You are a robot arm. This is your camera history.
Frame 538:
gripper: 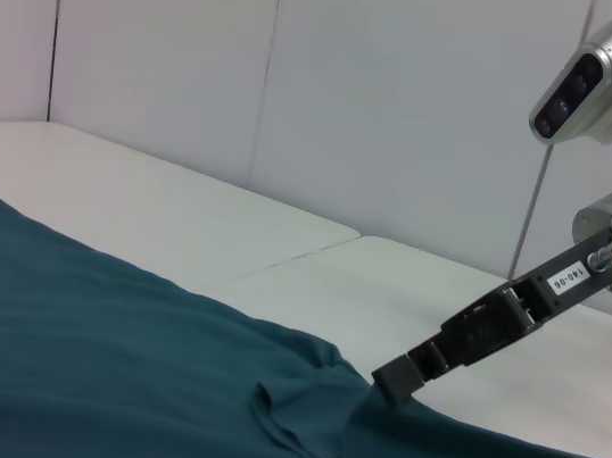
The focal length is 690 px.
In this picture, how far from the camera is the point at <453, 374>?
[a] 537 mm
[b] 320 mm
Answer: a
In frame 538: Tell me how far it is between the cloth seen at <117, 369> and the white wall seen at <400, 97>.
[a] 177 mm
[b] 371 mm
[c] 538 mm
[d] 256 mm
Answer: c
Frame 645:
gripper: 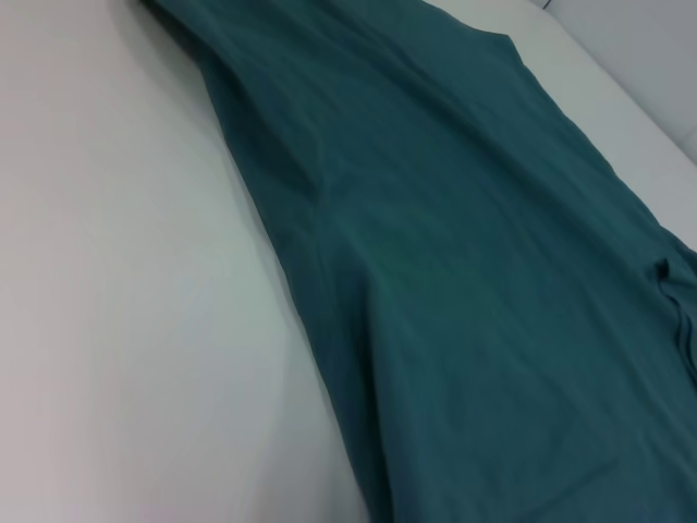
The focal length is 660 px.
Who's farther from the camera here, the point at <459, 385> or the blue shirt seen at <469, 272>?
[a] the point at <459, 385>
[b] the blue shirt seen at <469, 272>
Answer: b
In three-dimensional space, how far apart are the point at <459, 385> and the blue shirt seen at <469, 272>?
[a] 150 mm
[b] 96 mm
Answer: b
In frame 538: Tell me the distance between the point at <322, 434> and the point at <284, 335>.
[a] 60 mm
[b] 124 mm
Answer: b
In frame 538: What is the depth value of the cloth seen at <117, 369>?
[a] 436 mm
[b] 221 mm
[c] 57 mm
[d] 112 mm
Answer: a
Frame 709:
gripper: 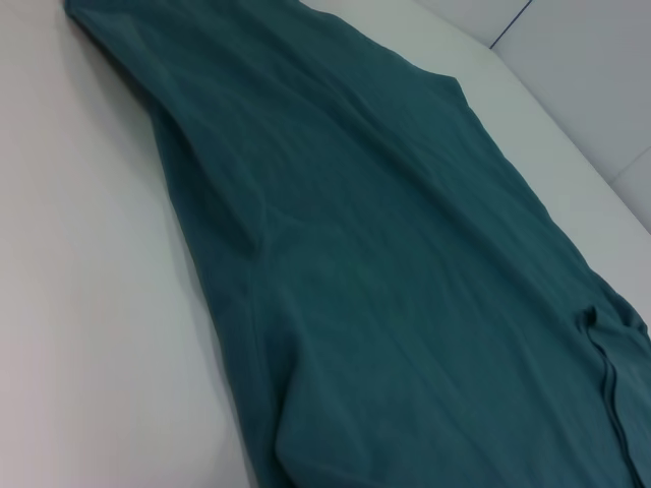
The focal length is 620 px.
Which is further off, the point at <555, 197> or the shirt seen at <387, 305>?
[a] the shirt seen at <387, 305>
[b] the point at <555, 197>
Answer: b
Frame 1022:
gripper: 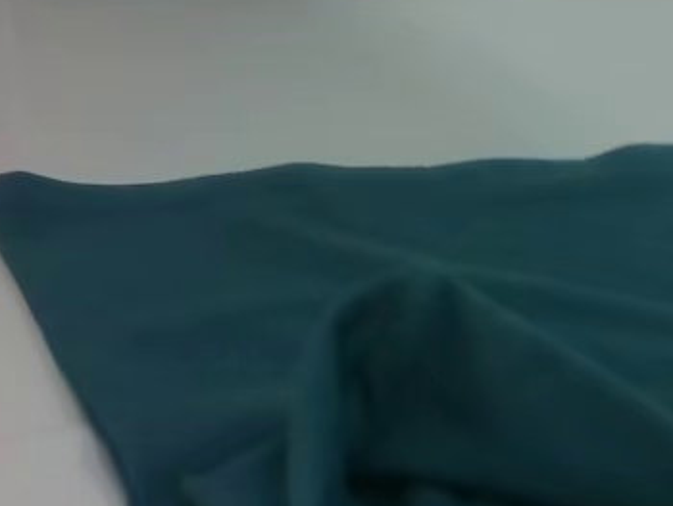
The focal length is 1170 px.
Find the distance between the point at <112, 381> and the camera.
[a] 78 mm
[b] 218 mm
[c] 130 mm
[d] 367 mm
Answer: d
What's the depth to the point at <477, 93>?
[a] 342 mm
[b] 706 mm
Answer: b
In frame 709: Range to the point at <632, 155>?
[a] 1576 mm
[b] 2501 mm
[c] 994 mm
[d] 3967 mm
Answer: c
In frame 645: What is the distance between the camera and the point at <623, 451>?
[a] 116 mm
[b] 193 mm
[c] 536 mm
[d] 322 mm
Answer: d
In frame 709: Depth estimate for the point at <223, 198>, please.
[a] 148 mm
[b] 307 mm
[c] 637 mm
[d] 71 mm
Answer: b
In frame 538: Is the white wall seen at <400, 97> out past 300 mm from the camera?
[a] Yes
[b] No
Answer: a
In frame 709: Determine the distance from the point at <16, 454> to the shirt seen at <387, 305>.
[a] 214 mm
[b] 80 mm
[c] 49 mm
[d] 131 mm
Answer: a
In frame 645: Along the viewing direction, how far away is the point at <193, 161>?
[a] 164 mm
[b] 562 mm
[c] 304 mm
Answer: c
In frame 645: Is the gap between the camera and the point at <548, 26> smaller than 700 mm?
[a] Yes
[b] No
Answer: b
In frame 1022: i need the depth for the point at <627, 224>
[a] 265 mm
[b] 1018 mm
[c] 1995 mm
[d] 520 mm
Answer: d
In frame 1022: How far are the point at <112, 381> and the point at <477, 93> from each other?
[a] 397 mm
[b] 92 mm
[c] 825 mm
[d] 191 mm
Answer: a
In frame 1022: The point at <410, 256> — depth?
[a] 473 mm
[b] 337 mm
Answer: a
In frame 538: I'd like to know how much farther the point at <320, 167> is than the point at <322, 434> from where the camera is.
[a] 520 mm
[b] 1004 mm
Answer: a
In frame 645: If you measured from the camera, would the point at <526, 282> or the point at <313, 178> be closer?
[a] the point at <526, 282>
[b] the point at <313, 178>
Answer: b
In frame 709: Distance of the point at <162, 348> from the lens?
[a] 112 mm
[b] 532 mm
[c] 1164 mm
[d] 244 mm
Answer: d
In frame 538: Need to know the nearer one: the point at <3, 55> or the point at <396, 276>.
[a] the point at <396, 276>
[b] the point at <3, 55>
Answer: a
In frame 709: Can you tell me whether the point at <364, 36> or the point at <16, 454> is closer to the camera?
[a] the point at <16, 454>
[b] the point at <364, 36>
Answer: a
